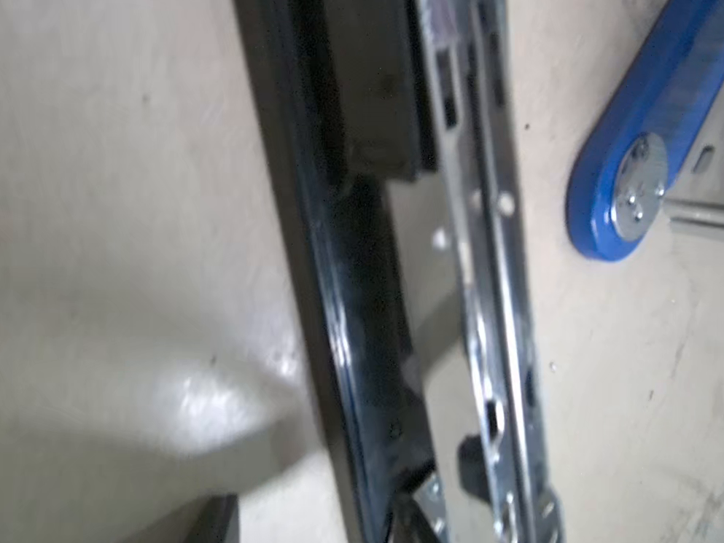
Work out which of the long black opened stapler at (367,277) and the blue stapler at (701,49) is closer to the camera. long black opened stapler
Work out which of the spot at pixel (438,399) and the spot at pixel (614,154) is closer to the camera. spot at pixel (438,399)
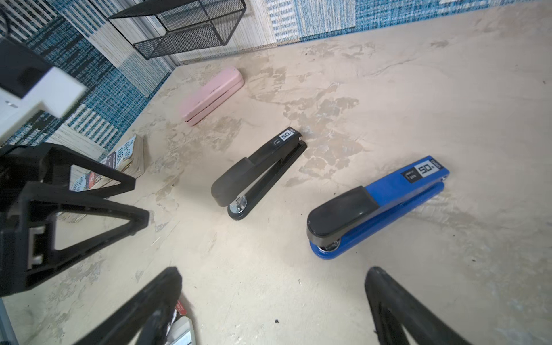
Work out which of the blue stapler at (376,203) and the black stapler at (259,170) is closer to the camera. blue stapler
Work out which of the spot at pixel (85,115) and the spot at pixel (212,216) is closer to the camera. spot at pixel (212,216)
